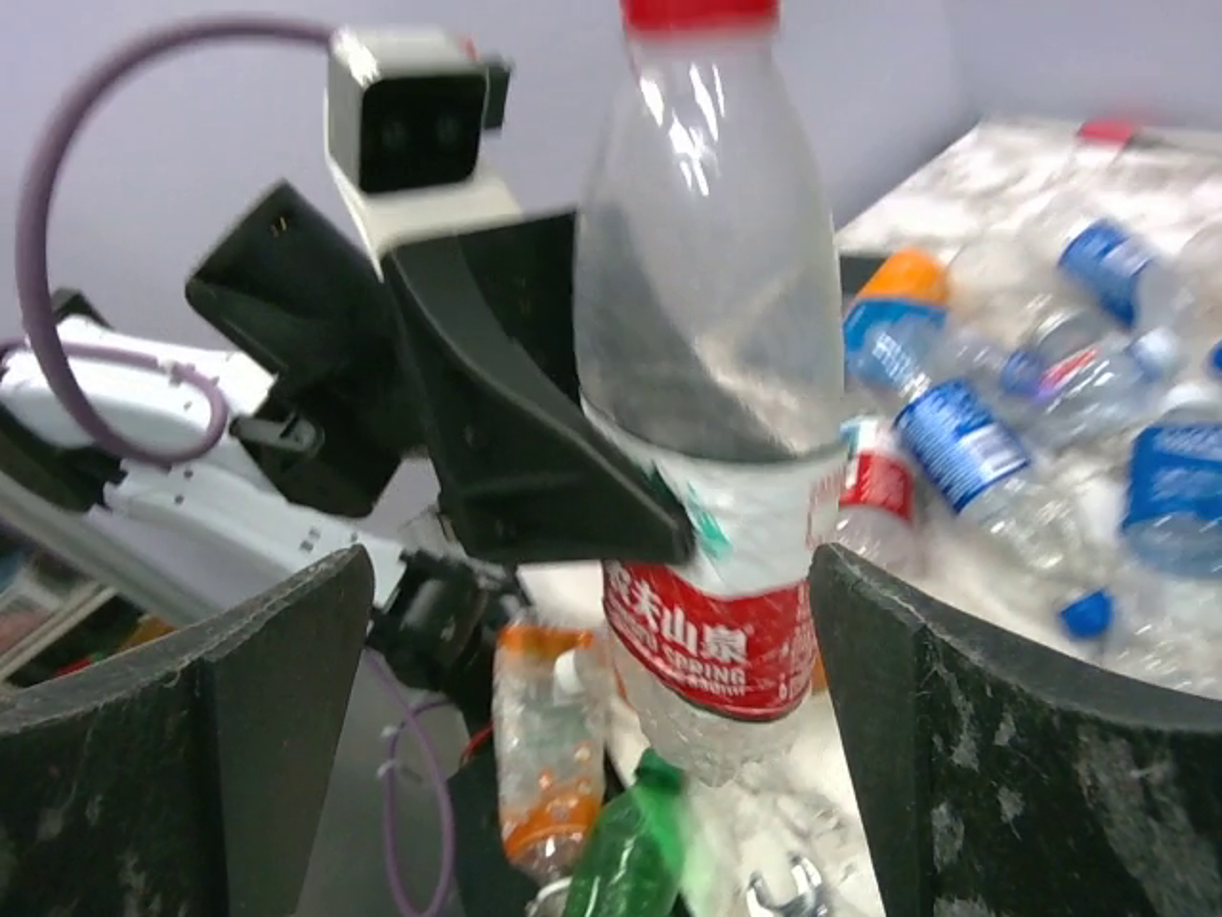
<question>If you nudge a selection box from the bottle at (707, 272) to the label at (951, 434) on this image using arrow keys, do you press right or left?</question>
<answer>right</answer>
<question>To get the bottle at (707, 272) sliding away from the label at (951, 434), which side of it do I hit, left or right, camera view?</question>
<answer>right</answer>
